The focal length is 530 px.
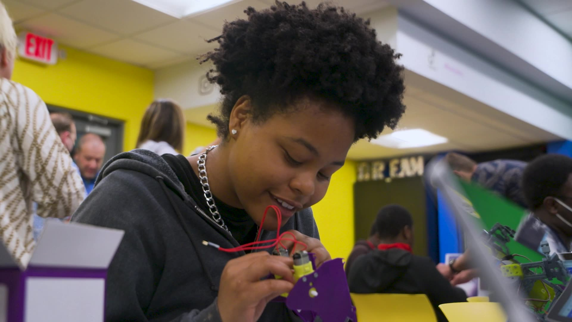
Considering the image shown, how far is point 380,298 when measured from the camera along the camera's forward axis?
1143mm

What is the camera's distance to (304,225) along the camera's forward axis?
1.32 meters

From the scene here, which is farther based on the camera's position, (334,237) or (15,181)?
(334,237)

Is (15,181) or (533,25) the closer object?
(15,181)

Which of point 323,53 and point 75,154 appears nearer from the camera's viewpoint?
point 323,53

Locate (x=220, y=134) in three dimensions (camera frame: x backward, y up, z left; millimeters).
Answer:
(-1196, 59, 149)

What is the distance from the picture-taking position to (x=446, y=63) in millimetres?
4797

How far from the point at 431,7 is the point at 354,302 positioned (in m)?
3.62

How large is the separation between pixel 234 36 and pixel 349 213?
24.5ft

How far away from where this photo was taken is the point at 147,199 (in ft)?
3.14

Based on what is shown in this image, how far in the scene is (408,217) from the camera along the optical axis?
3578 mm

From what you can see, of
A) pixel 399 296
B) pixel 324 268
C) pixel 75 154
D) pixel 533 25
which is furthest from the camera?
pixel 533 25

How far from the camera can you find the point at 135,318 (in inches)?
33.6

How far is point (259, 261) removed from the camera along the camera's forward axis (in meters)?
0.76

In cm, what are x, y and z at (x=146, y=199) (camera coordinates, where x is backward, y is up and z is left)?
(-95, -7, 25)

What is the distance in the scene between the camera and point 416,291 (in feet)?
8.87

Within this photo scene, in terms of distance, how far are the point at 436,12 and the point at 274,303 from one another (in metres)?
3.81

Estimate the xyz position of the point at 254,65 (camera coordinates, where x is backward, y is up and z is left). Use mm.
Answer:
(-1050, 189, 63)

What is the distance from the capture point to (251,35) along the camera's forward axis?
104cm

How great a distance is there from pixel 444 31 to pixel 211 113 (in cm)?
396

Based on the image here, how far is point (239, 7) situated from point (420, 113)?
2533mm

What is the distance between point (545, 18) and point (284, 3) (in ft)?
17.9

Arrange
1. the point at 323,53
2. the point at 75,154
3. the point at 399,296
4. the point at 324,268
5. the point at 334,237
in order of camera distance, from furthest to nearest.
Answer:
the point at 334,237
the point at 75,154
the point at 399,296
the point at 323,53
the point at 324,268
